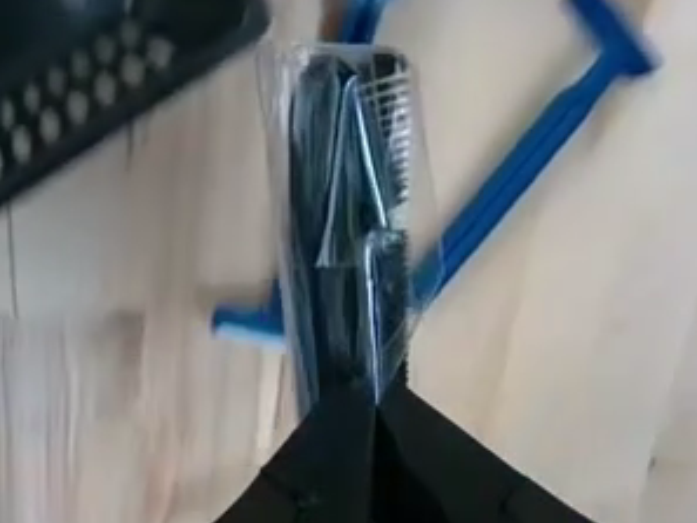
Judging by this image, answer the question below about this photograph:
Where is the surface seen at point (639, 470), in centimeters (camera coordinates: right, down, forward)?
(12.3, 8.9, 32.6)

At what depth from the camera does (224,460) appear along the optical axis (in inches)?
9.27

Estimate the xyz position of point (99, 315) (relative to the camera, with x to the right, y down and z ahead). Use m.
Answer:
(-0.069, 0.015, 0.205)

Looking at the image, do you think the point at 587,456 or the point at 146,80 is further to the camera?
the point at 587,456

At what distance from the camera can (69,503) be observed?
0.217 m

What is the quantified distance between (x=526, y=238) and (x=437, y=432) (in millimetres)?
182

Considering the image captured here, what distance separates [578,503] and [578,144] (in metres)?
0.151

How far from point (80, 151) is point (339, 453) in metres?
0.090

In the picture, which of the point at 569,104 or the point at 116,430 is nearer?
the point at 116,430

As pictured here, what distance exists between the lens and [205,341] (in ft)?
0.725

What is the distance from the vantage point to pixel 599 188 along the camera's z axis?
0.269 m

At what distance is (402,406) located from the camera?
0.096 m

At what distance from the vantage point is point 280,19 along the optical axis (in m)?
0.204

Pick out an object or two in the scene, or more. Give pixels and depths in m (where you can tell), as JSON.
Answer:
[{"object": "blue razors", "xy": [536, 148], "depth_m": 0.248}, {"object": "clear wrapper", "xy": [350, 198]}, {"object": "wrapped strip", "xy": [362, 369], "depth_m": 0.108}]

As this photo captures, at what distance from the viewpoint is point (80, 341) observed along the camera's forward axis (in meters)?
0.205

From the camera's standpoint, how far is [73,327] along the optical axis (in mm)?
203

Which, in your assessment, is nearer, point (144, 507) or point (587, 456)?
point (144, 507)

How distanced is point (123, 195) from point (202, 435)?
7.9cm
